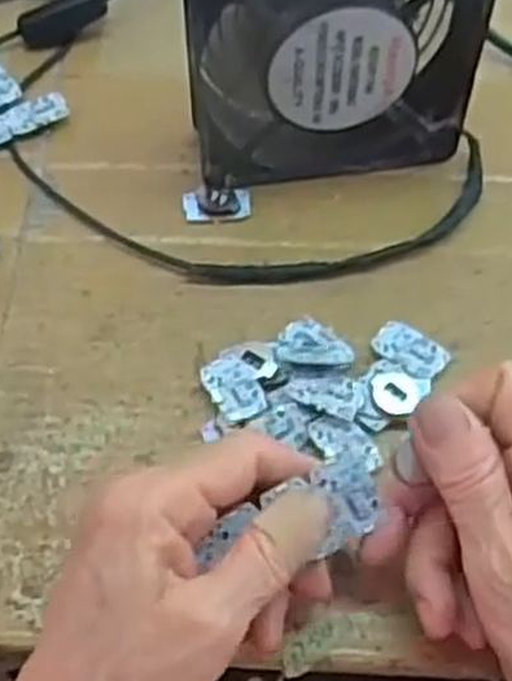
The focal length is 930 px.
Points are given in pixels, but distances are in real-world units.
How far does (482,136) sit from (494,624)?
24.9 cm

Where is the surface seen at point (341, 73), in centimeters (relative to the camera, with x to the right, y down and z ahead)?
(3.5, -10.9, 38.7)

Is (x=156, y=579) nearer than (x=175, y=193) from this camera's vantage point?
Yes

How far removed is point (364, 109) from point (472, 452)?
17.8 cm

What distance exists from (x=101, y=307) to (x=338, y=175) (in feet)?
0.429

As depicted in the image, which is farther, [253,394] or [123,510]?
[253,394]

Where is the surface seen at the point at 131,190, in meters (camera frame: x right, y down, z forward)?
(-0.057, -0.069, 0.433)

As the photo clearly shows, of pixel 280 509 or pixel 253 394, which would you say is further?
pixel 253 394

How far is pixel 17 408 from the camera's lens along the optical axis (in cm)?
36.8

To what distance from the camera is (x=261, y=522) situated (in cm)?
28.8

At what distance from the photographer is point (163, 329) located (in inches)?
15.38

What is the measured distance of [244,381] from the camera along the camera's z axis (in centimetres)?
36.8

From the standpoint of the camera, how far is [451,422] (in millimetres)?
290

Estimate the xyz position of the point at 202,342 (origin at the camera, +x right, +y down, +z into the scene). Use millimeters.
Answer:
(-22, 1, 387)

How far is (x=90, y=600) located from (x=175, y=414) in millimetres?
111

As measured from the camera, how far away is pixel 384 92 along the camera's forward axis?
0.399m

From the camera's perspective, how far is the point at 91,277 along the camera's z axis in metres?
0.406

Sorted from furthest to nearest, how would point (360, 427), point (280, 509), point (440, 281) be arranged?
1. point (440, 281)
2. point (360, 427)
3. point (280, 509)

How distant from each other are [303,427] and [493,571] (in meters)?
0.107

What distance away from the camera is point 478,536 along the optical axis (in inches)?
10.96

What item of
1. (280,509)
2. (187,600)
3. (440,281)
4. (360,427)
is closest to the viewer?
(187,600)

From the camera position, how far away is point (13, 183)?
17.16 inches

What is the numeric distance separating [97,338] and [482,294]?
0.163 m
